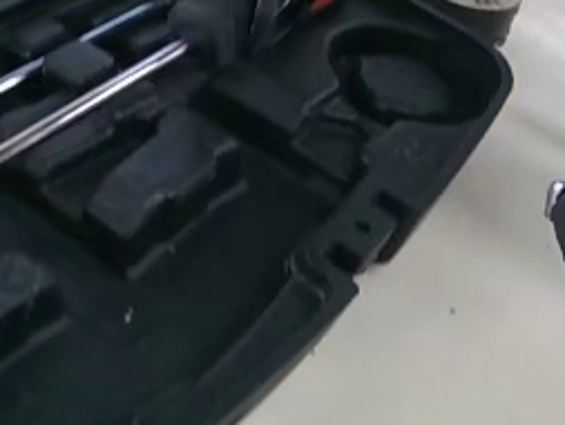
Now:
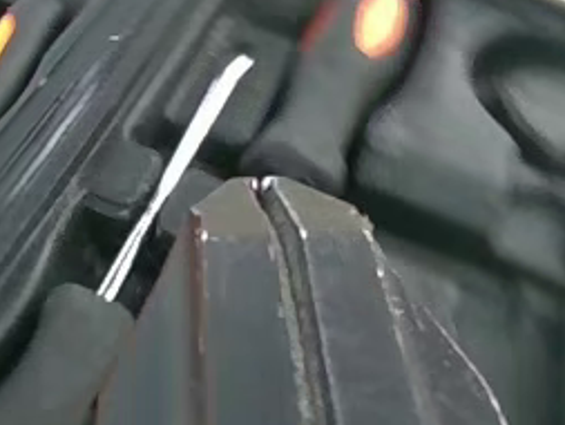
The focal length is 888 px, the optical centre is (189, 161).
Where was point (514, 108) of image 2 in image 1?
[359, 72]
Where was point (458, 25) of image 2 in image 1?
[349, 19]
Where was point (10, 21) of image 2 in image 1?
out of view
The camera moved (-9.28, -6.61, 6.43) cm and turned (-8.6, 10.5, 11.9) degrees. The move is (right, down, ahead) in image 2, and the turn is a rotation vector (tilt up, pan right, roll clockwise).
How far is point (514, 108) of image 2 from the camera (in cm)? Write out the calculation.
Match in image 1: (359, 72)
Lens distortion: small
Corrected for the turn = (359, 72) rotated by (8.6, -10.5, -11.9) degrees = (161, -80)
Parallax in x = 161 − 514 = -353 px
Pixels from centre = 161 − 189 = -28 px
Depth = (focal length × move right − pixels from centre × move ahead) ÷ parallax = (888 × (-9.28) − (-28) × 6.43) ÷ (-353) = (-8240.64 − (-180.04)) ÷ (-353) = -8060.6 ÷ (-353) = 22.8 cm
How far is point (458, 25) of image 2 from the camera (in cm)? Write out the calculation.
Match in image 1: (349, 19)
Lens distortion: small
Corrected for the turn = (349, 19) rotated by (8.6, -10.5, -11.9) degrees = (141, -133)
Parallax in x = 141 − 458 = -317 px
Pixels from centre = 141 − 189 = -48 px
Depth = (focal length × move right − pixels from centre × move ahead) ÷ parallax = (888 × (-9.28) − (-48) × 6.43) ÷ (-317) = (-8240.64 − (-308.64)) ÷ (-317) = -7932 ÷ (-317) = 25.0 cm
